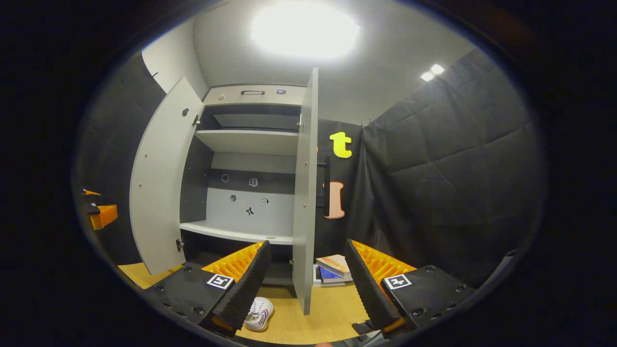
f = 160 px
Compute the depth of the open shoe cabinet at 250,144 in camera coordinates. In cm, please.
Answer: 69.0 cm.
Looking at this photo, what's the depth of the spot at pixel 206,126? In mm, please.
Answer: 613 mm.
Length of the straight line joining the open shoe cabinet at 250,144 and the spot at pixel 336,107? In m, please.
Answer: 1.084 m.
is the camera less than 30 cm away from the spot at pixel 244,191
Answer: No.
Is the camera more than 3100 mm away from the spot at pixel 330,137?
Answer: No.
